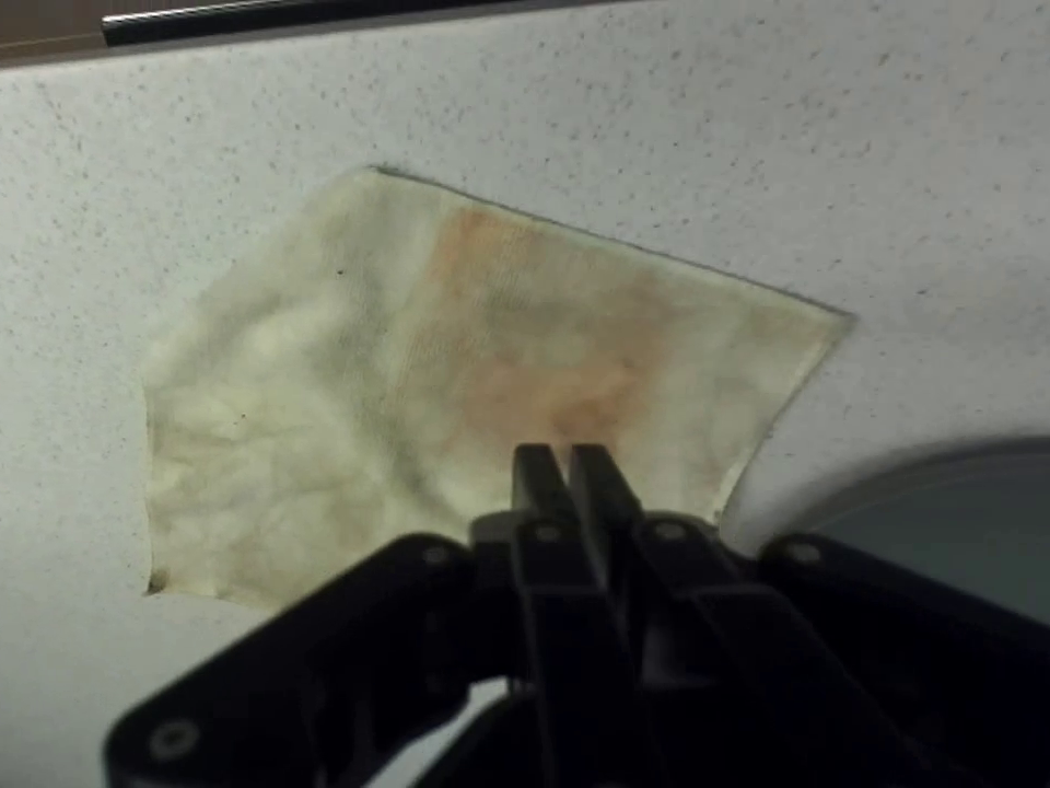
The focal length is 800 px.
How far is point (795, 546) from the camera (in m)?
0.12
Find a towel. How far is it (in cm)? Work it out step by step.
Location: (436, 332)
Edge pixels: (147, 424), (786, 296)
Span in pixels = sqrt((786 - 147)^2 + (424 - 296)^2) = 652 px
Actual span: about 30.8 cm
Depth = focal length * actual span / span in pixels = 800 * 30.8 / 652 = 37.8 cm
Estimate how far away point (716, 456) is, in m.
0.37
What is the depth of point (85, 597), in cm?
51.3
